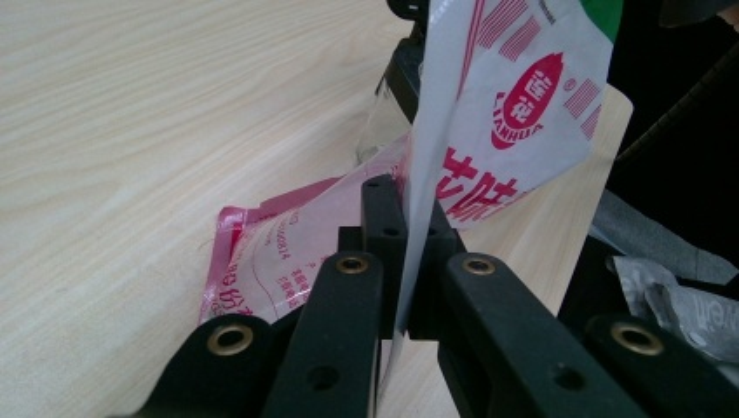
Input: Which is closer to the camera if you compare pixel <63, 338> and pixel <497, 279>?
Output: Pixel <497, 279> is closer.
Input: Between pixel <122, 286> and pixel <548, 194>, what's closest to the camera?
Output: pixel <122, 286>
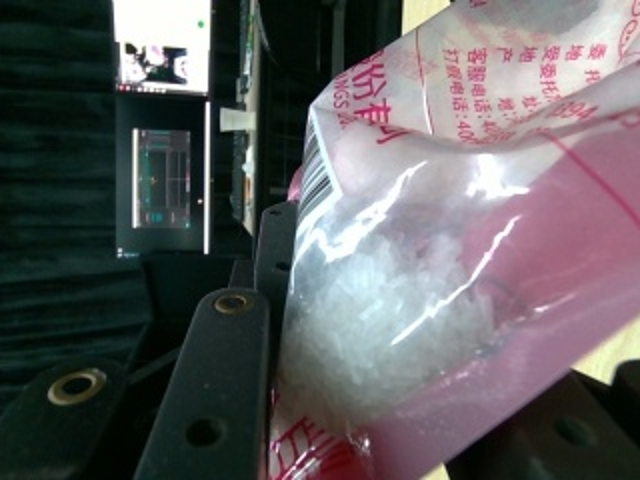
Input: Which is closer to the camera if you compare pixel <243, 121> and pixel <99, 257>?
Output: Pixel <243, 121> is closer.
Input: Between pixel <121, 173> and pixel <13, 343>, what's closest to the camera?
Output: pixel <121, 173>
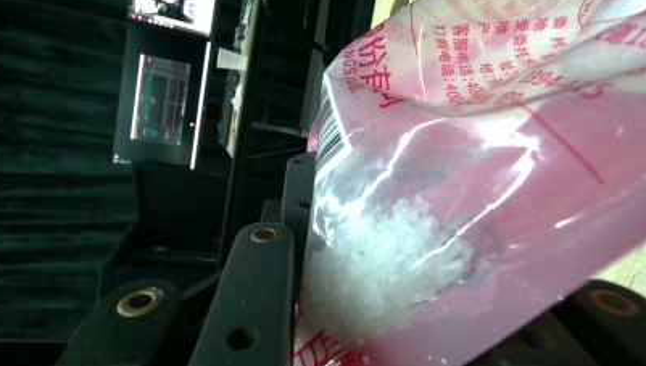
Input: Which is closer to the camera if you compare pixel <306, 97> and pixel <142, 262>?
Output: Pixel <142, 262> is closer.
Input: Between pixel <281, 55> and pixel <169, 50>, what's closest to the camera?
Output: pixel <169, 50>
